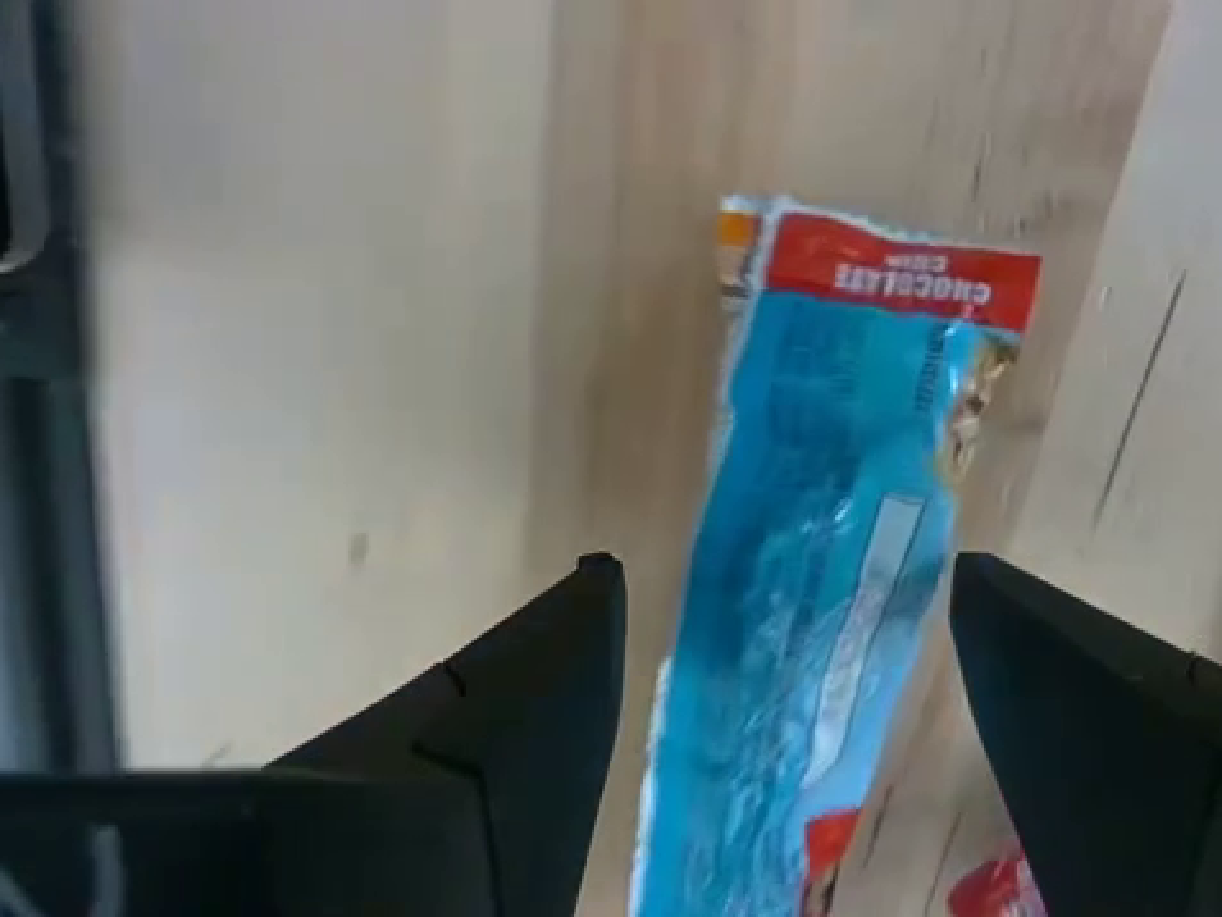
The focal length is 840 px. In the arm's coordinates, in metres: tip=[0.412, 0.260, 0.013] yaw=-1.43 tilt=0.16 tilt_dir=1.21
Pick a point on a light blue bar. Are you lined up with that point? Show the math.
Light blue bar: pixel (815, 577)
Where the gripper would land: (809, 598)
Offset right in the image ≈ 0.001 m
Offset up in the image ≈ 0.007 m
Image right, in the arm's axes = (cos(yaw), sin(yaw)) = (cos(-1.43), sin(-1.43)) = (0.140, -0.990)
Image up, in the arm's axes = (-sin(yaw), cos(yaw)) = (0.990, 0.140)
Move = offset right × image right + offset up × image up = 0.001 × (0.140, -0.990) + 0.007 × (0.990, 0.140) = (0.007, 0.000) m
Goal = tip + move = (0.412, 0.260) + (0.007, 0.000) = (0.419, 0.260) m
Distance to move = √(0.007² + 0.000²) = 0.007 m
Lined up (within 0.02 m)? 0.007 < 0.02, so yes
